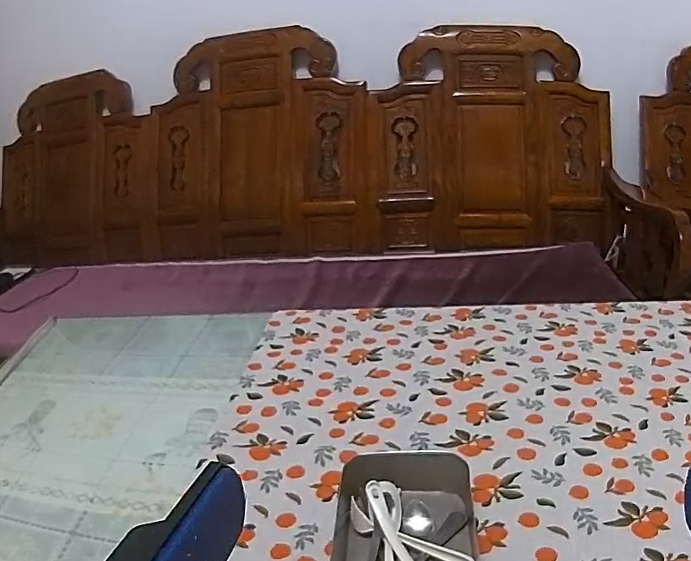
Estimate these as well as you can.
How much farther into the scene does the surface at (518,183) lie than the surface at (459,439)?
2.9 ft
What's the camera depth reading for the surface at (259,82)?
5.2 ft
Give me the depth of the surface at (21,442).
2.2 ft
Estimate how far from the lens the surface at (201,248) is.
5.5 ft
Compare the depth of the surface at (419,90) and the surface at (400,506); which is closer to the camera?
The surface at (400,506)
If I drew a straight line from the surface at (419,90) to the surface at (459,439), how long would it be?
3.8 ft
